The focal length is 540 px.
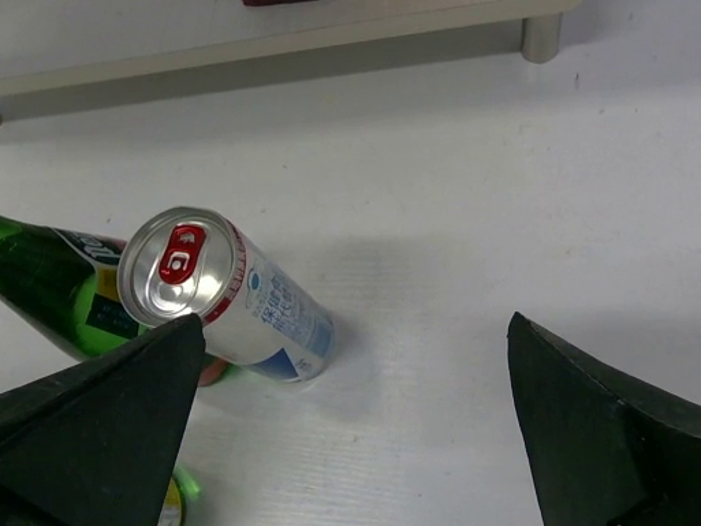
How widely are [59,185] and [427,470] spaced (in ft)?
1.146

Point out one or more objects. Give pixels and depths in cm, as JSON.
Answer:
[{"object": "shelf", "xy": [197, 43], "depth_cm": 35.2}, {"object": "loose can", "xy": [231, 298], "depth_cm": 20.5}]

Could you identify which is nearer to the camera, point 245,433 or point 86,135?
point 245,433

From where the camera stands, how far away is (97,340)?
23.6 cm

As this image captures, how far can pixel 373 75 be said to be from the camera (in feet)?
1.268

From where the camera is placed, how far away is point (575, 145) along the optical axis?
1.073ft

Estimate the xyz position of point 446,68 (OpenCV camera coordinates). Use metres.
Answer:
(0.067, -0.136, 0.373)

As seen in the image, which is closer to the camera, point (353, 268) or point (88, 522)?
point (88, 522)

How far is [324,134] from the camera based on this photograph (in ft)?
1.243

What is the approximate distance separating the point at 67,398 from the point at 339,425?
22.9 centimetres

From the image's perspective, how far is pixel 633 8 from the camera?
351mm

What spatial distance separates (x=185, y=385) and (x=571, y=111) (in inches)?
11.75

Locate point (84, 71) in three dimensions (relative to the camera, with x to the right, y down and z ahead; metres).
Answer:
(-0.184, -0.133, 0.377)

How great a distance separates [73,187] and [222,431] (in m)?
0.234

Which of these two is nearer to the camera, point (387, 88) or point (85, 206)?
point (387, 88)

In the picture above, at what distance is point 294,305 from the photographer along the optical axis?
0.257m

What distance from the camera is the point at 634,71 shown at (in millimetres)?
334

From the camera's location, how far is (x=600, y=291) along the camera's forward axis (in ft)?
0.957
